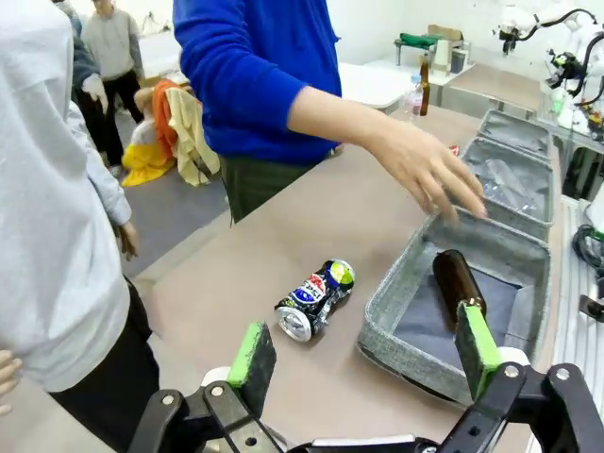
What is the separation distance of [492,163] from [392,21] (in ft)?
10.630

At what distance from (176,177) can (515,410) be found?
276.8cm

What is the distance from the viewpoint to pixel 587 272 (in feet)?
2.243

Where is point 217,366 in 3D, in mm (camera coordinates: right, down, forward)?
(-113, 180, 422)

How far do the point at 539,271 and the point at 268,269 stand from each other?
1.494ft

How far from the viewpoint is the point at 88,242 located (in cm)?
35.3

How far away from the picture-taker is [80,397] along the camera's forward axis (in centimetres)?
35.3

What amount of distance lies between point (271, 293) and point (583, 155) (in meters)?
2.545

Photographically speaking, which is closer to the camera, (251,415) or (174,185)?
(251,415)

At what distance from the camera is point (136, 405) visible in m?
0.446

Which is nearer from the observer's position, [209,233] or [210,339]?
[210,339]

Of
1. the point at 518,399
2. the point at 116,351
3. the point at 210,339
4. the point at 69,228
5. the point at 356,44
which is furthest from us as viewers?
the point at 356,44

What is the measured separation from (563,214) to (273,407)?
1.051 meters

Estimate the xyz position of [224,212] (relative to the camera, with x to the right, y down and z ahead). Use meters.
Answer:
(-0.514, -0.124, 2.215)

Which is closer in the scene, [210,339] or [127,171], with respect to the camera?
[210,339]

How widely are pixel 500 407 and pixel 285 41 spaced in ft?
2.452

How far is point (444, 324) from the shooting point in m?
0.450

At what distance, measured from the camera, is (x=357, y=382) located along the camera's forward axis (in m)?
0.401

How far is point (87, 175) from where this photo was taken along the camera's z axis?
0.441m

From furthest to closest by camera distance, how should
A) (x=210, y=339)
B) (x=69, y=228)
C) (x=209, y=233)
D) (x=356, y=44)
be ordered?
(x=356, y=44)
(x=209, y=233)
(x=210, y=339)
(x=69, y=228)

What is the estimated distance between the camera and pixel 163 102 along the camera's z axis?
2.155 m

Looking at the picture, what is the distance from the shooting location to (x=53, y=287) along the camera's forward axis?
286mm

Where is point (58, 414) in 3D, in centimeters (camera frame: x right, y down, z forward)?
(-105.4, 79.3, 105.8)
